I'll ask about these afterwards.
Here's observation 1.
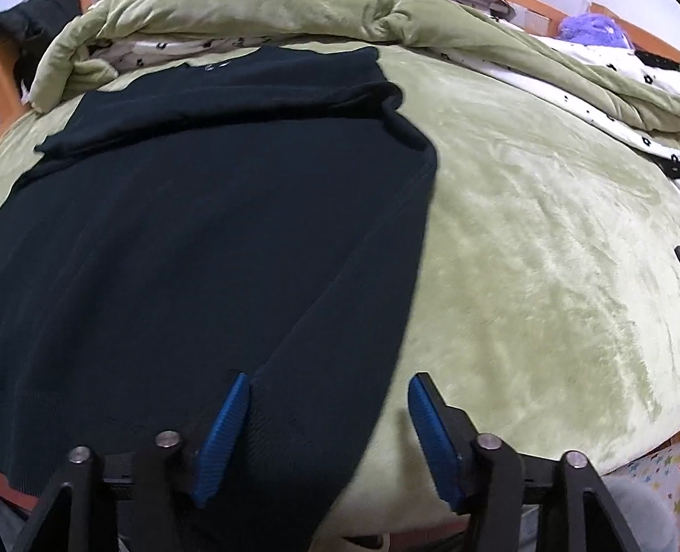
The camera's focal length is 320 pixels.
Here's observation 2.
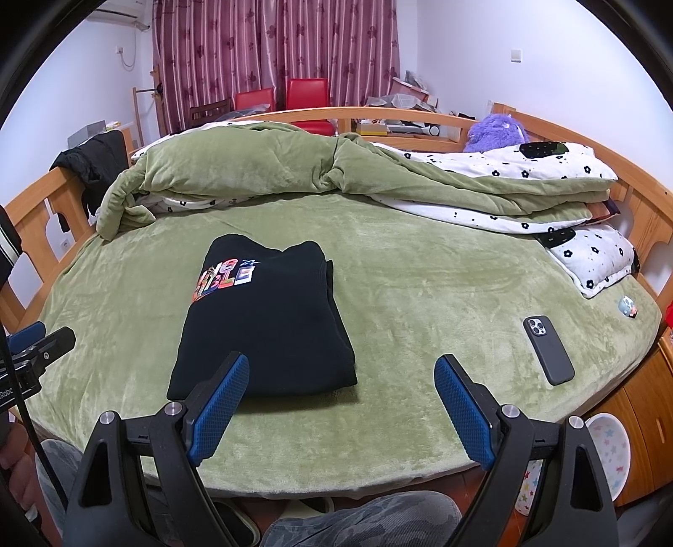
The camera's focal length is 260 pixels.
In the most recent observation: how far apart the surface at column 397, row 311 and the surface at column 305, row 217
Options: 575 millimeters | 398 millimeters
398 millimeters
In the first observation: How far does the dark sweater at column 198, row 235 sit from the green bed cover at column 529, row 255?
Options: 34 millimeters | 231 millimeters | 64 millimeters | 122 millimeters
231 millimeters
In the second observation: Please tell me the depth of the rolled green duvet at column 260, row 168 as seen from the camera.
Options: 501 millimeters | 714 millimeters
714 millimeters
